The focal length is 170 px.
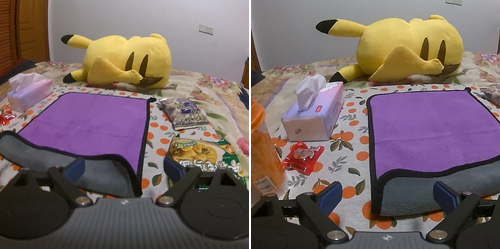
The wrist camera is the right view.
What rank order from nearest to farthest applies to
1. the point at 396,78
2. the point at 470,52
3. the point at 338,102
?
1. the point at 338,102
2. the point at 396,78
3. the point at 470,52

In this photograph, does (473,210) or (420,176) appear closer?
(473,210)

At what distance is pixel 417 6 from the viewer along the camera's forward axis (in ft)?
4.271

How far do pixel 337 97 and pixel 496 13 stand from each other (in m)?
1.983

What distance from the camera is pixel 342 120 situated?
0.373 meters

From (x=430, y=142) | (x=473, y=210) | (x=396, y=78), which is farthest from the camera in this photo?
(x=396, y=78)

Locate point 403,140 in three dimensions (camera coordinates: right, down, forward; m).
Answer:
(0.049, 0.028, 0.297)

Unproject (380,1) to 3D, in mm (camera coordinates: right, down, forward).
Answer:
(23, -1118, 1276)

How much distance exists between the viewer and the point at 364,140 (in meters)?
0.310

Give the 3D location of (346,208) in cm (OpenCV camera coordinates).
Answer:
(-3.9, 10.6, 20.2)

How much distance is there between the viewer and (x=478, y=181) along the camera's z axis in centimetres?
19.5

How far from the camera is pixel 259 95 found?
21.07 inches

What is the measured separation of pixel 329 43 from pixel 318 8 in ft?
1.276

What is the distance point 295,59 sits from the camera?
1.539 metres

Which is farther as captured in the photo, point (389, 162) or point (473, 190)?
point (389, 162)

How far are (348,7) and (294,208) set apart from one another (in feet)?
5.446

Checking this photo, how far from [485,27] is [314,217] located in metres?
2.063

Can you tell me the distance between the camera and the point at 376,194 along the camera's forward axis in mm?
180

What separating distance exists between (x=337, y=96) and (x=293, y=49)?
4.930ft

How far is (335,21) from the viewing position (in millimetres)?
504

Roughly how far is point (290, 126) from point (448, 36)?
1.809 ft

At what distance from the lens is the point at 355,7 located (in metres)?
1.302

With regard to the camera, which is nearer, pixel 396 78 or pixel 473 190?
pixel 473 190
